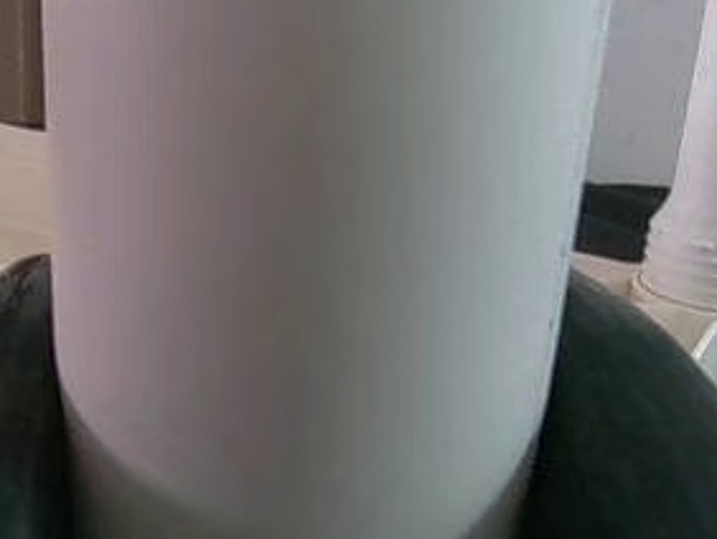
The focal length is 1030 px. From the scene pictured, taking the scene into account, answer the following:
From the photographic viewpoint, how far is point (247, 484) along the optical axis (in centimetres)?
6.4

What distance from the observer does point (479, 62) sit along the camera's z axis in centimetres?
5.9

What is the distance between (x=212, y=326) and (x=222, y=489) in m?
0.011

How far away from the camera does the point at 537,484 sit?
73 mm

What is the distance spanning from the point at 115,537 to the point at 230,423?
14 millimetres

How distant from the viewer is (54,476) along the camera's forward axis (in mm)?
67

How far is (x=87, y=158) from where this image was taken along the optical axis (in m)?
0.061

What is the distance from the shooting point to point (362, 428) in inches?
2.49

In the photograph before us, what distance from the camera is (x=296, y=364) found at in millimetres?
61

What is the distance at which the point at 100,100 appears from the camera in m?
0.060

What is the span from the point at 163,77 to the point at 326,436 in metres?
0.023

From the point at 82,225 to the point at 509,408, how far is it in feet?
0.097

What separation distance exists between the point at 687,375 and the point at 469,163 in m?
0.024

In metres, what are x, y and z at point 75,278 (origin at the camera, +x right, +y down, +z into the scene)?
(-0.018, 0.001, 0.065)

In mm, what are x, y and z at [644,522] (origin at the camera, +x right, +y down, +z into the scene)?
(16, 15, 65)

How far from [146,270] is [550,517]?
0.102ft

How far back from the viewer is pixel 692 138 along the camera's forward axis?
1.215 feet

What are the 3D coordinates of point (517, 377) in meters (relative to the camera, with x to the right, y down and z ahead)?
(0.010, 0.007, 0.068)
